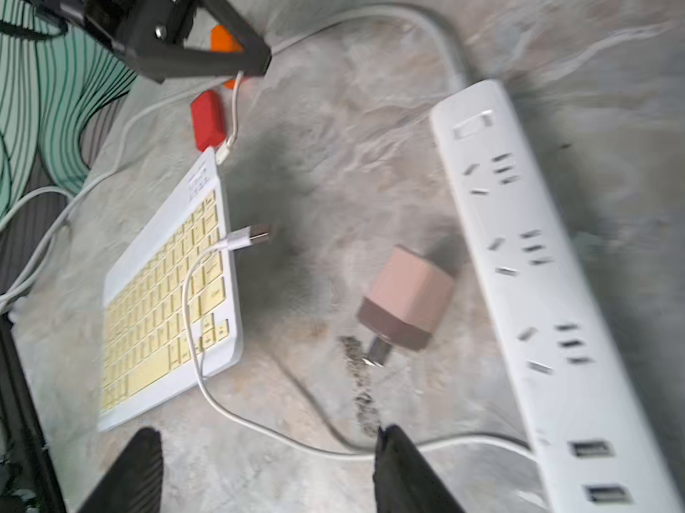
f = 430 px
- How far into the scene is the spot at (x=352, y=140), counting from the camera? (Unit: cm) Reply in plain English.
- Looking through the camera, the spot at (x=352, y=140) is about 31.0 centimetres away.
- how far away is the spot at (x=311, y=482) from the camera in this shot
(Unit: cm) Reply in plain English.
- From where the picture was taken, the spot at (x=311, y=482) is about 27.6 centimetres away.
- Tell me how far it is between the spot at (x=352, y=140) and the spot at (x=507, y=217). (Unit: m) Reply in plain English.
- A straight line from the spot at (x=352, y=140) to the spot at (x=507, y=217) would be 0.124 metres long.
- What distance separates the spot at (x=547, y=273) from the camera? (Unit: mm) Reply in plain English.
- The range from the camera to the spot at (x=547, y=273) is 214 millimetres.
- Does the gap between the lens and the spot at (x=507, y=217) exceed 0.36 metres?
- no
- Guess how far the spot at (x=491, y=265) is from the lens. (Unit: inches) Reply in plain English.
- The z-distance from the camera to the spot at (x=491, y=265) is 8.8 inches.
